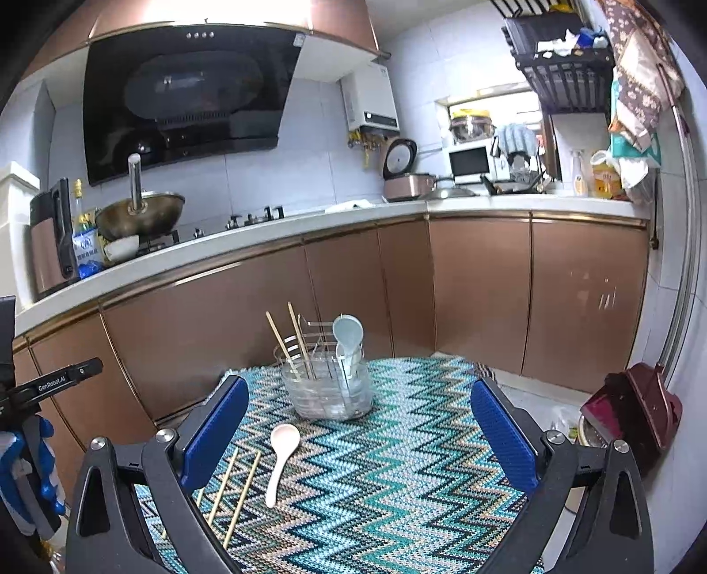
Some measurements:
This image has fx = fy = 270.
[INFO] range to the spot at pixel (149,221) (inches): 22.7
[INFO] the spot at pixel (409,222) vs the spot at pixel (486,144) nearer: spot at pixel (409,222)
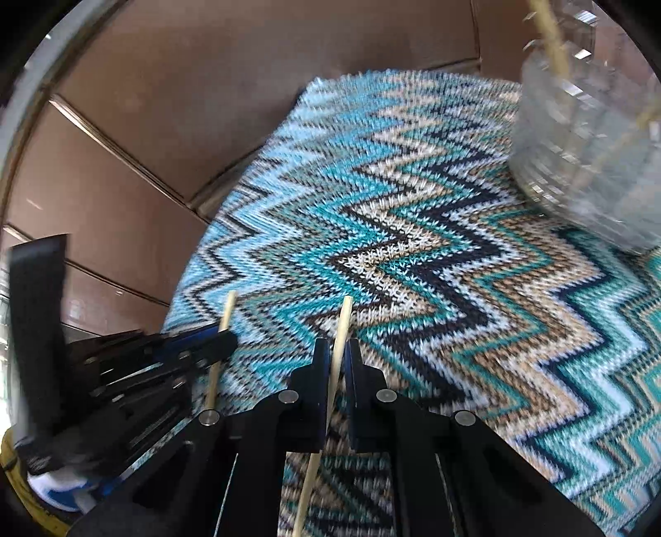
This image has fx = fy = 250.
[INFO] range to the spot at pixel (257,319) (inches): 6.5
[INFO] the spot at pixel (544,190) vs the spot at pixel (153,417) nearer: spot at pixel (153,417)
